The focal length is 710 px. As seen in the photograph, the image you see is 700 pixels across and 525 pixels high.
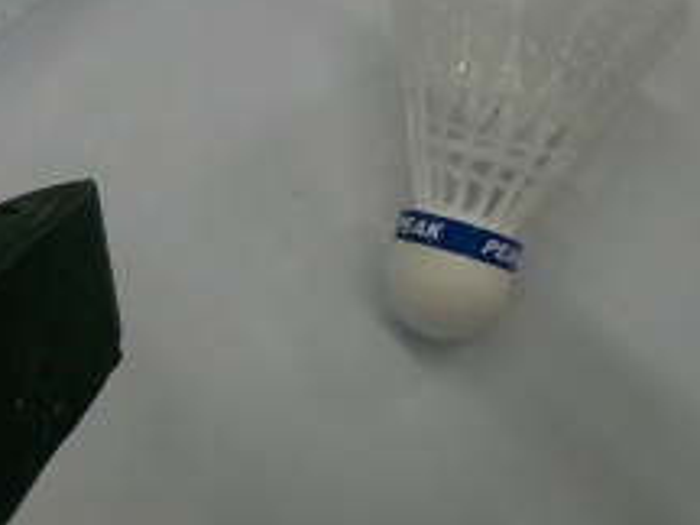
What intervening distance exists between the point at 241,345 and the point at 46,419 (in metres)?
0.08

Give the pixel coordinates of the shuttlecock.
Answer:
(500, 153)

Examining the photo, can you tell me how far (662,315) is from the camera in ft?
0.48

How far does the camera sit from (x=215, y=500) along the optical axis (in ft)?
0.50

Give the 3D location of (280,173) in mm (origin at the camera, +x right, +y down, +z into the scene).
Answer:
(-17, -22, 173)

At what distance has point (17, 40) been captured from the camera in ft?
0.66

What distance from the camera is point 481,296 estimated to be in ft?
0.44

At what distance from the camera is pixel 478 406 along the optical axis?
5.82 inches

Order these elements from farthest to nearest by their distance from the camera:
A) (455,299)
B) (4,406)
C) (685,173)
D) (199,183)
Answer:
(199,183) → (685,173) → (455,299) → (4,406)

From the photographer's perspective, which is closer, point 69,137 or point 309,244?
point 309,244

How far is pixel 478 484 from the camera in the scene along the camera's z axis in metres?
0.14

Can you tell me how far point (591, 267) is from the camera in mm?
153

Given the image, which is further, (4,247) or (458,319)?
(458,319)

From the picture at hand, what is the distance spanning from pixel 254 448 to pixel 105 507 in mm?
33

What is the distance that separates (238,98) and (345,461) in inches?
3.70

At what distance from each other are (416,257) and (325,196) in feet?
0.14

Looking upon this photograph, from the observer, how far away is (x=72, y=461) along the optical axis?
0.16m

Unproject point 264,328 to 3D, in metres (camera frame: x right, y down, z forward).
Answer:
(-0.019, 0.015, 0.161)
